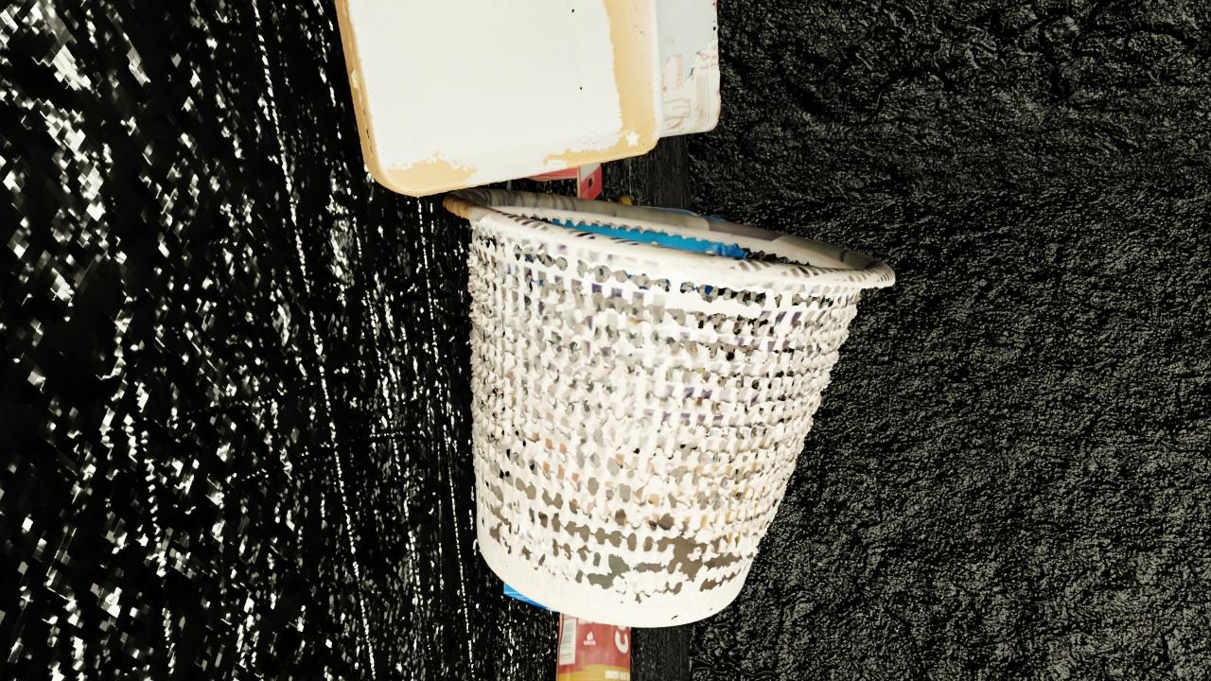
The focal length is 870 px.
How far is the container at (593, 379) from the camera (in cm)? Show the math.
Endpoints: (505, 368), (707, 368)
Physical size ≈ 14.3 cm
Size in pixels = 707 − 505 = 202 px
Distance from the camera = focal length × physical size / size in pixels = 870 × 14.3 / 202 = 61.6 cm
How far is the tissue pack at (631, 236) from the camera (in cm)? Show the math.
Endpoints: (540, 219), (748, 254)
Physical size ≈ 14.8 cm
Size in pixels = √((748 − 540)² + (254 − 219)²) = 211 px
Distance from the camera = focal length × physical size / size in pixels = 870 × 14.8 / 211 = 61.0 cm
